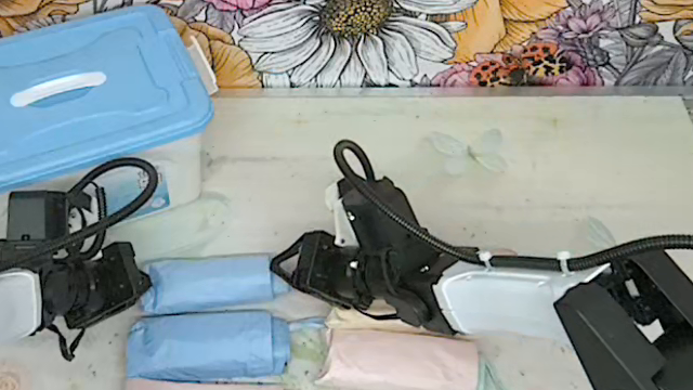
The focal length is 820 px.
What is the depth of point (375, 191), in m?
0.827
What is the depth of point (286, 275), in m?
0.930
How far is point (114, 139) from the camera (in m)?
0.948
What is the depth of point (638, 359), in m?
0.551
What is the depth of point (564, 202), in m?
1.117
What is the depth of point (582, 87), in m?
1.289
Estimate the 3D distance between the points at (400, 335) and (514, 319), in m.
0.294
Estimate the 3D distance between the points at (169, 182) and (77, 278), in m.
0.236
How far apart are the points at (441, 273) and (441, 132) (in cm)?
47.0
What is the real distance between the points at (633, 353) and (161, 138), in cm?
58.2
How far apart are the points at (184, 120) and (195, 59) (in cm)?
11.9
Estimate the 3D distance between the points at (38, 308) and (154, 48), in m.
0.438
